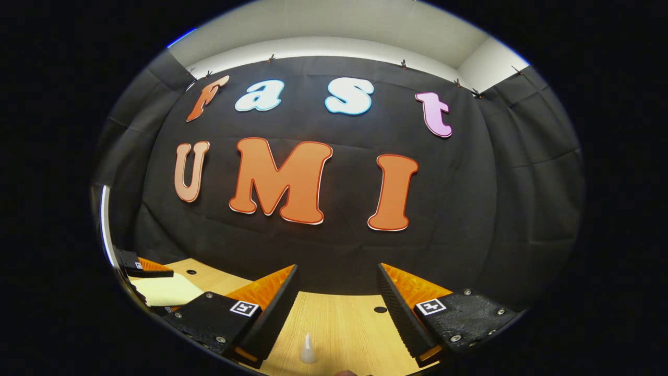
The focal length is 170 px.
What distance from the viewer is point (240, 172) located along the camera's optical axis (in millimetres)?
540

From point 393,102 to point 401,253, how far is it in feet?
2.301

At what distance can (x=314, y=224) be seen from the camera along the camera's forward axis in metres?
0.551

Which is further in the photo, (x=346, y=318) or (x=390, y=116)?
(x=390, y=116)

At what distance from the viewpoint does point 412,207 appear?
0.571m

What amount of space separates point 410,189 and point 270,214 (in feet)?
1.675

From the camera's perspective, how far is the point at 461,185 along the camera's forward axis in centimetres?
58.5

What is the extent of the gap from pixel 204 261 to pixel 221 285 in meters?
0.177

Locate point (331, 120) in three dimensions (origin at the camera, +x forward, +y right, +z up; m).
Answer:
(0.570, -0.017, 0.306)

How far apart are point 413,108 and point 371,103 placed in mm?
192

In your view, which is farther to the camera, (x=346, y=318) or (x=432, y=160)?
(x=432, y=160)

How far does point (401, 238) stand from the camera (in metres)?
0.570

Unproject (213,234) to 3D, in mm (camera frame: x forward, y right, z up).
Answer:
(545, -516, -195)

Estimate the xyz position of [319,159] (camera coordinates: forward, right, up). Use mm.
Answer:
(551, -57, 130)

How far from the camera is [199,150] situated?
53.2 centimetres

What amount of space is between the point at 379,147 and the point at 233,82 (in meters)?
0.841

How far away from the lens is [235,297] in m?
0.072

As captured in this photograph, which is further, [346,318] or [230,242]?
[230,242]

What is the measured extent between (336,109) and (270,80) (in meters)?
0.403

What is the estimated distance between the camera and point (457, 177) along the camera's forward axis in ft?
1.927

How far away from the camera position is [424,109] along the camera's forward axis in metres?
0.587
